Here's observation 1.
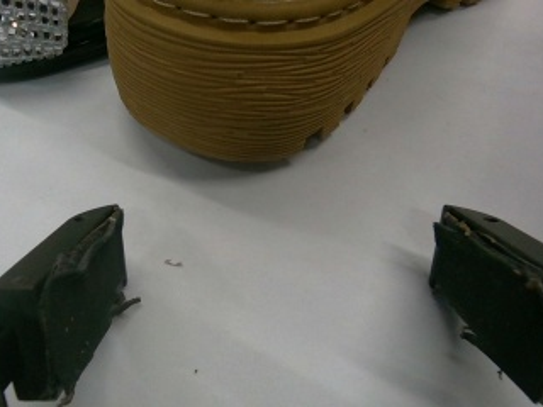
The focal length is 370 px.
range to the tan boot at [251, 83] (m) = 0.09
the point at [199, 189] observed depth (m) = 0.12
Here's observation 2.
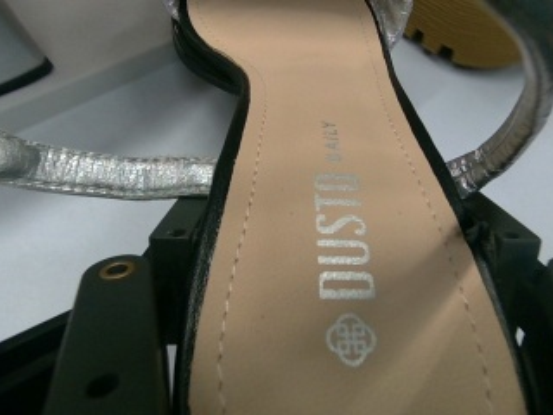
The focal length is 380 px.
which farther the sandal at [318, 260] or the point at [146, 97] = point at [146, 97]
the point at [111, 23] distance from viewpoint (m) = 0.21
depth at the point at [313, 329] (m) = 0.06
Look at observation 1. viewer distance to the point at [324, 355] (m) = 0.09
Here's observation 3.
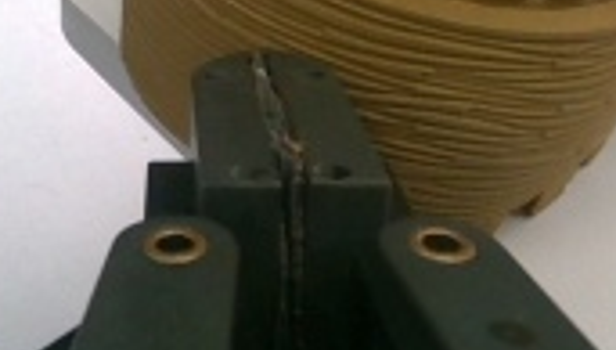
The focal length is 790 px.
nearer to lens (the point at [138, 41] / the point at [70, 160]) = point at [138, 41]
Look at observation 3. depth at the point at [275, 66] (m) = 0.09
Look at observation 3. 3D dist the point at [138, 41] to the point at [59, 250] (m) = 0.21
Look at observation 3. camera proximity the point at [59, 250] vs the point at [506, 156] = point at [506, 156]
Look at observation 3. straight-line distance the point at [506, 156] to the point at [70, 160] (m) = 0.27
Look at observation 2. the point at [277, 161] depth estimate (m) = 0.09
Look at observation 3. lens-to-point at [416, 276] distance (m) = 0.07
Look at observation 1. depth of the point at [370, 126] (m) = 0.14
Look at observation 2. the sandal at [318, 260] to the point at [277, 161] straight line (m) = 0.03
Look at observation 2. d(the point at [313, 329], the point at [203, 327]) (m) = 0.02
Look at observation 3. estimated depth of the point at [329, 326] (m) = 0.08
